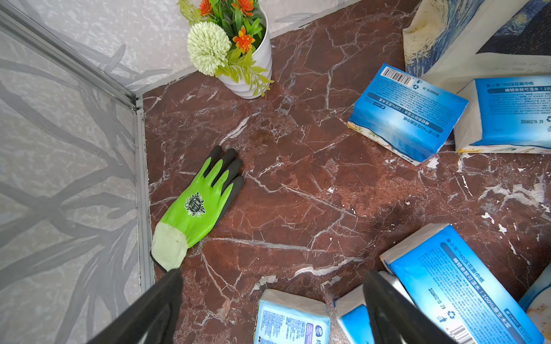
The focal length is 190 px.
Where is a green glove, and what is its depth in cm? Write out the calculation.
Location: (202, 202)
Opposite edges: (180, 195), (217, 222)
Size in pixels = √((217 − 180)² + (222 − 195)²) = 46 px
Actual size ≈ 9.3 cm
Distance from the camera = focal length × actual size / size in pixels = 190 × 9.3 / 46 = 38.4 cm
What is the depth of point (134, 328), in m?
0.06
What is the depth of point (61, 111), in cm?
37.5
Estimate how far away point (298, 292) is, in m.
0.32
